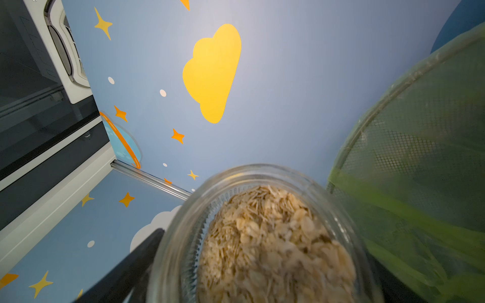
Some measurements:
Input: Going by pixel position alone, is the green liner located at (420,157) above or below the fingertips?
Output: above
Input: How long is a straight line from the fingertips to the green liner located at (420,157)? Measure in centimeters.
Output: 22.9cm
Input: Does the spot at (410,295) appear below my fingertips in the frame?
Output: yes
